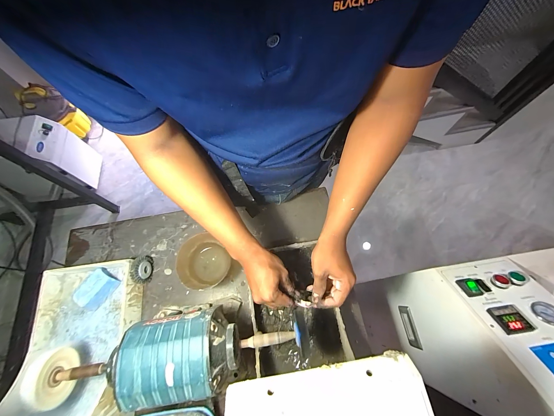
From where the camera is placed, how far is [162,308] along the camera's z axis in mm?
550

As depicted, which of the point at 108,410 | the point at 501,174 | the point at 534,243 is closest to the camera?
the point at 108,410

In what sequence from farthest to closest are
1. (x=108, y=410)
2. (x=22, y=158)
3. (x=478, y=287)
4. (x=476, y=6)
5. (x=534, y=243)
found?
(x=534, y=243) > (x=22, y=158) > (x=478, y=287) > (x=108, y=410) > (x=476, y=6)

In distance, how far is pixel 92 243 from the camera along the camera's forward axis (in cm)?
60.7

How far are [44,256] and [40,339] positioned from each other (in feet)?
3.41

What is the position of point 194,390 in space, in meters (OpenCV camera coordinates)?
(-0.123, 0.273, 0.349)

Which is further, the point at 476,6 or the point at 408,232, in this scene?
the point at 408,232

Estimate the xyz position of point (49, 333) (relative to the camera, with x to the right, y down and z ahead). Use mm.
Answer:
(-493, 270, 505)

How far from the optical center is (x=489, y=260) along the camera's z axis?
53.5 centimetres

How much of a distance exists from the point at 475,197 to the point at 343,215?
1467mm

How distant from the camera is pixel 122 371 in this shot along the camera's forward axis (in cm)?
34.9

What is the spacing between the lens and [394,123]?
1.166ft

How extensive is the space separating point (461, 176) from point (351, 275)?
151.8 cm

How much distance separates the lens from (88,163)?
1.41 metres

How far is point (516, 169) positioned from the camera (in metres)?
1.46

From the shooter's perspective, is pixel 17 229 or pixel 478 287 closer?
pixel 478 287

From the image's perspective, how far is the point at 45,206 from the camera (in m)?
1.29

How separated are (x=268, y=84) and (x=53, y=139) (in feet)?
4.97

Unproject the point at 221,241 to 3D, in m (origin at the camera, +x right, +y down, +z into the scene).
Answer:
(-0.100, 0.061, 0.427)

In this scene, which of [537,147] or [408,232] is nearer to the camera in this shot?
[408,232]

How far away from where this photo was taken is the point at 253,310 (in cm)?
49.9

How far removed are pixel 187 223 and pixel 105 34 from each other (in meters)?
0.48

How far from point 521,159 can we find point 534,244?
574 millimetres
